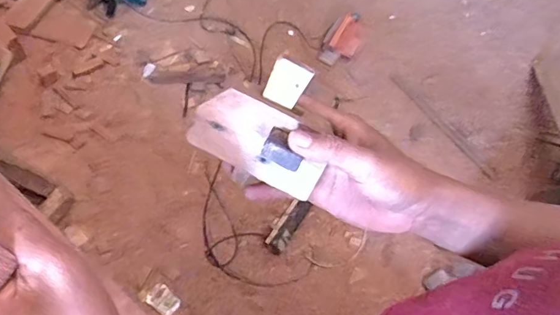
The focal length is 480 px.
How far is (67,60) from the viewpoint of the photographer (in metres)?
1.960

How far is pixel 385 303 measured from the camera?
161.2 centimetres

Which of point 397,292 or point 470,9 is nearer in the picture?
point 397,292

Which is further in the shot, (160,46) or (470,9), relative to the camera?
(470,9)

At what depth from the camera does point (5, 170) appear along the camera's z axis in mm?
1245

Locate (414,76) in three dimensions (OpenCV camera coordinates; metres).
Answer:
(0.598, -0.359, 2.164)

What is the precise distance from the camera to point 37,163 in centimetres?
168.1

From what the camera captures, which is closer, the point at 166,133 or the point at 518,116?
the point at 166,133

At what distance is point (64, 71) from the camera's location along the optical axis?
1.913 metres

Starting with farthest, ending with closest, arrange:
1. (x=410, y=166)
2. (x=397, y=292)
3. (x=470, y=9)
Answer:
(x=470, y=9) → (x=397, y=292) → (x=410, y=166)

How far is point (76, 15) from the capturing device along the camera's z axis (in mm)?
2275

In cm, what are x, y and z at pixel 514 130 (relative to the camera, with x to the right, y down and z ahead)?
(100.6, -11.8, 210.8)

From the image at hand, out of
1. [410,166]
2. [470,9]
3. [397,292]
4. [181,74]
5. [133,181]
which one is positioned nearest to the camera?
[410,166]

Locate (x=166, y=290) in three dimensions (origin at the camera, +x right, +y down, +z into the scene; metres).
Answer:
(-0.372, 0.438, 1.585)

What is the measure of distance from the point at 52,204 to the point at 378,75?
142.7 cm

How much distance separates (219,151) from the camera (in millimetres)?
384

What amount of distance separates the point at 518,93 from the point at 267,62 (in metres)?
1.133

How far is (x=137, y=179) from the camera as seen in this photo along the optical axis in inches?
71.99

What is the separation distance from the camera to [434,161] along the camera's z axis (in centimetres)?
199.8

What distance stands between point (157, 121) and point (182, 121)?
11.2 cm

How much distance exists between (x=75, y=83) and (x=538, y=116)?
198.0 centimetres

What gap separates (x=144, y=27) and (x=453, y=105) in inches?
55.79

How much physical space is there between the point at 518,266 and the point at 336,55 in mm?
1878
